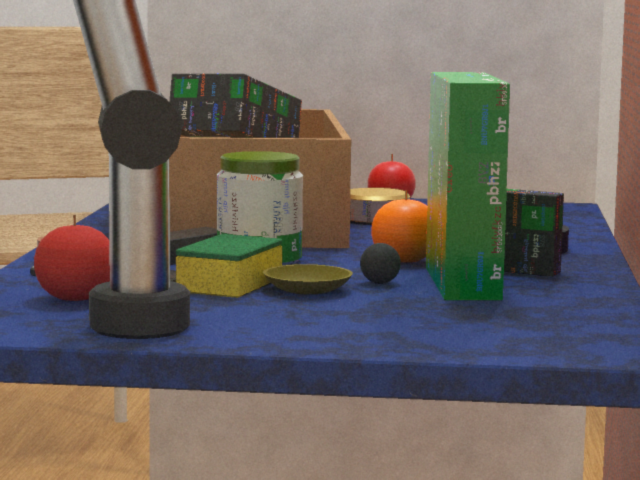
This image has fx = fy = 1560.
distance the point at x=359, y=213 and the box at x=233, y=107
(Unit: cm)
Answer:
21
I'm checking: the ball at x=380, y=263 further than 320 cm from the camera?
Answer:
no
Can you tell me which is farther away, the box at x=233, y=107 or the point at x=202, y=415?
Answer:
point at x=202, y=415
is the point at x=290, y=425 more distant from the lens than the point at x=359, y=213
Answer:
yes
Check whether the point at x=378, y=237 lies at a greater depth than the point at x=134, y=36.
Answer:
yes
Depth estimate for the point at x=330, y=208, please. (Unit: cm)
Answer:
171
How far off is the point at x=491, y=210 from whoever took this picture, in cm?
Answer:
143
